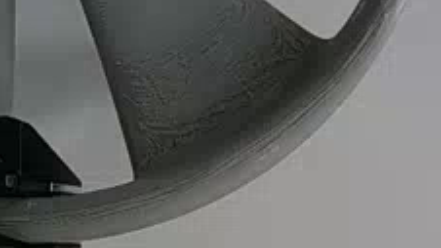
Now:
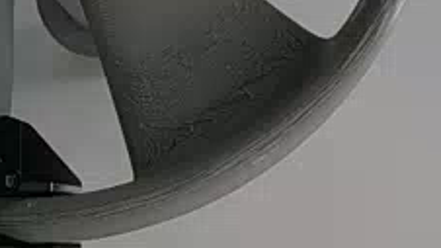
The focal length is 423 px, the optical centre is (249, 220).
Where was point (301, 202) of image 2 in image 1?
[344, 188]
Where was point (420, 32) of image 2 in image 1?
out of view
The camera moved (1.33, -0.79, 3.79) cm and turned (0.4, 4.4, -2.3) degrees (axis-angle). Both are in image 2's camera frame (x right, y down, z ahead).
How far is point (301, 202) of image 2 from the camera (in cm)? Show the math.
Same point in image 1: (344, 188)
Lens distortion: small
With the camera's turn undone = (344, 188) rotated by (-0.4, -4.4, 2.3) degrees = (311, 195)
Shift in x = 311 − 301 = 10 px
Pixels from centre = 311 − 249 = 62 px
Depth = (focal length × move right − pixels from centre × move ahead) / shift = (423 × 1.33 − 62 × 3.79) / 10 = (562.59 − 234.98) / 10 = 327.61 / 10 = 32.8 cm
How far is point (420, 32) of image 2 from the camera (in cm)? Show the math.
Same point in image 1: out of view, so can't triangulate
Depth by eye ≈ 32.5 cm
